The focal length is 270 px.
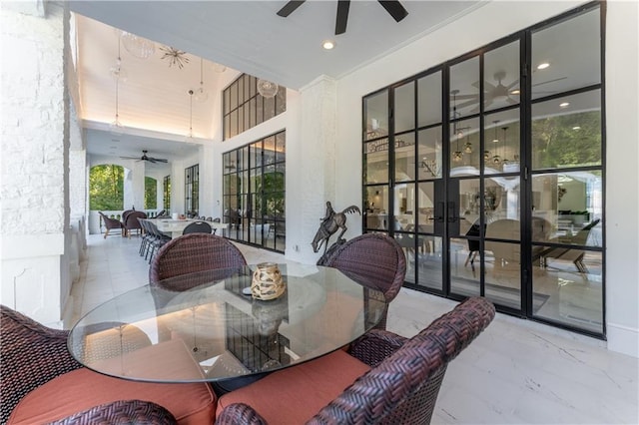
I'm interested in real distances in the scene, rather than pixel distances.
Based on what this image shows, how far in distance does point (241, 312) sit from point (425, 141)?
3100mm

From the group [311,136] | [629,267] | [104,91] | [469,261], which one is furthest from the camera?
[104,91]

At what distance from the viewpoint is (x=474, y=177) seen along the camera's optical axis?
3.01 m

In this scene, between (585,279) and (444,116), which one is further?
(444,116)

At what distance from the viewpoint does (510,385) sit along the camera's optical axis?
1730 mm

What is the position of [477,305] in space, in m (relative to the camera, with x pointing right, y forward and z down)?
(0.36, 0.62, 0.21)

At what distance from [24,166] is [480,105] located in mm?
4271

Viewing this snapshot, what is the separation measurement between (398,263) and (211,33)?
3658 mm

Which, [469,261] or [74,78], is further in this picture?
[74,78]

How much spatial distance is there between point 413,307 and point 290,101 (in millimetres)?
4717

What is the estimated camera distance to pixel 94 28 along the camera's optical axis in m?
6.48

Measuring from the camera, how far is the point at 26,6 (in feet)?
6.86

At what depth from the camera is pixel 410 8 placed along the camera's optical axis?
298 centimetres

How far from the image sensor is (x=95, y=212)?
10.7 meters

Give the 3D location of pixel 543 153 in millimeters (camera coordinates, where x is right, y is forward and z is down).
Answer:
(2121, 2553, -562)

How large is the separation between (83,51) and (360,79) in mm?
7121

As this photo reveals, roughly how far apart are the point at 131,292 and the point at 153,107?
327 inches

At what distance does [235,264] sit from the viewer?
2111 millimetres

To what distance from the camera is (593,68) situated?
2.28 m

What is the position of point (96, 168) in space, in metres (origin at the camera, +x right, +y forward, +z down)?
(-11.28, 13.64, -2.25)

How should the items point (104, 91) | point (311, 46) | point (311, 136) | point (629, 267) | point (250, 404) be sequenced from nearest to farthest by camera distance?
point (250, 404)
point (629, 267)
point (311, 46)
point (311, 136)
point (104, 91)

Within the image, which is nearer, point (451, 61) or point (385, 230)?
point (451, 61)

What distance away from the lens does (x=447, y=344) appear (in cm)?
51
